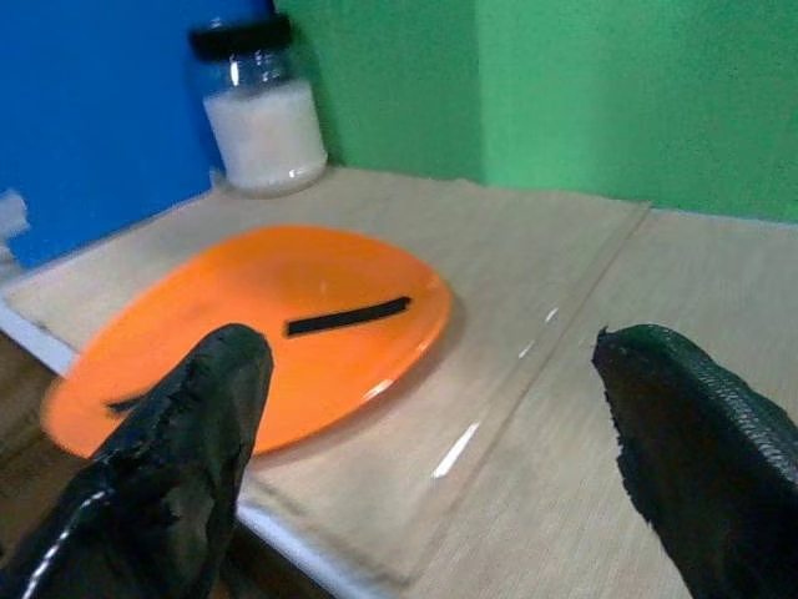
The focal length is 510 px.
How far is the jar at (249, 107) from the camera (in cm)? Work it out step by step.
True size ≈ 10.9 cm
Edges: (208, 118), (311, 93)
Size in pixels = √((311 - 208)² + (118 - 93)²) = 106 px
Distance = focal length · true size / size in pixels = 510 · 10.9 / 106 = 52.4 cm
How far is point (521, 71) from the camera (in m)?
0.407
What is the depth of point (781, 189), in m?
0.345
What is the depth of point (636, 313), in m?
0.307
